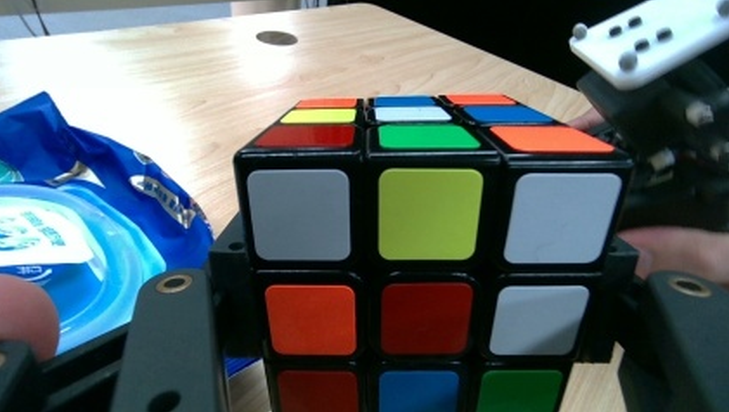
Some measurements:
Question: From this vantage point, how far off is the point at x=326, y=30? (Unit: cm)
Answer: 49.7 centimeters.

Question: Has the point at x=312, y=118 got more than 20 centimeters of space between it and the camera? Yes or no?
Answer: No.

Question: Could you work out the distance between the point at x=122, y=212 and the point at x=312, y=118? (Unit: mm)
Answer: 168 millimeters.

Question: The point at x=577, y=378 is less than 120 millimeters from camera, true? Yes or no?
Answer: No.

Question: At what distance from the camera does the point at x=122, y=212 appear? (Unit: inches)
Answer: 7.8 inches.

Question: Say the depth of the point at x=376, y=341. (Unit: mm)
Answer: 73 millimeters.

